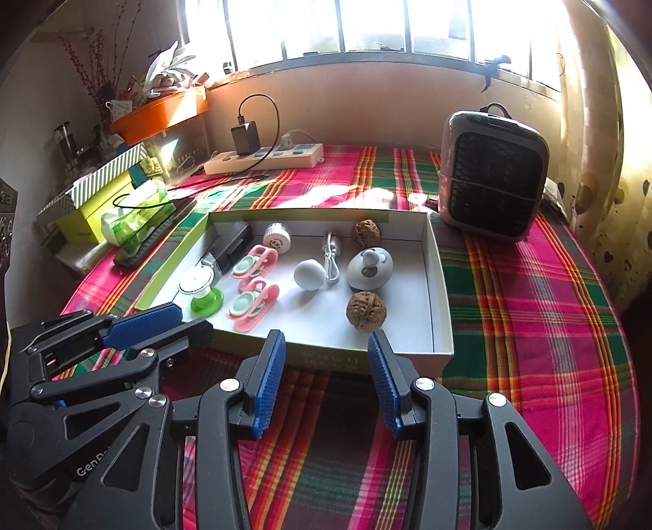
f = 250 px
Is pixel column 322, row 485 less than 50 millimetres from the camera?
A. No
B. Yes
A
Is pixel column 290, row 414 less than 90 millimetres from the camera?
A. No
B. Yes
A
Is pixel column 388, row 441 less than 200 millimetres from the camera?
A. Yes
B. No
A
